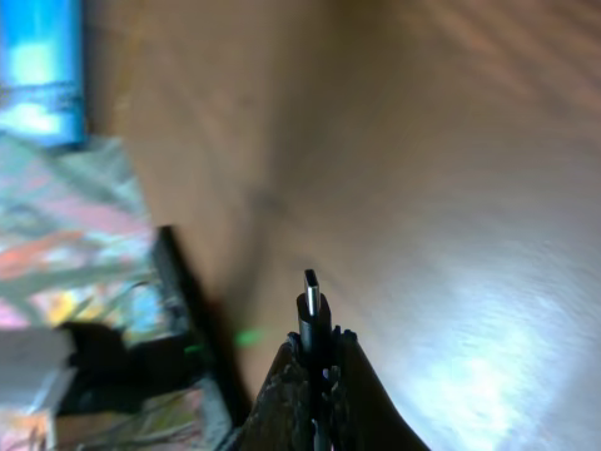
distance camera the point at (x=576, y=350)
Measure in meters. The point at (x=576, y=350) sits about 0.198 meters away.
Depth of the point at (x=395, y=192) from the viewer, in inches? Close to 11.2 inches.
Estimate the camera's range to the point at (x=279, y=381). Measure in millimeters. I'd say 76 millimeters.
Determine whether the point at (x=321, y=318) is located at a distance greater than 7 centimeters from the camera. yep
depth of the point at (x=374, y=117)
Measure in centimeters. Close to 29.9 centimeters.
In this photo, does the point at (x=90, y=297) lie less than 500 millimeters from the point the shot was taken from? nope
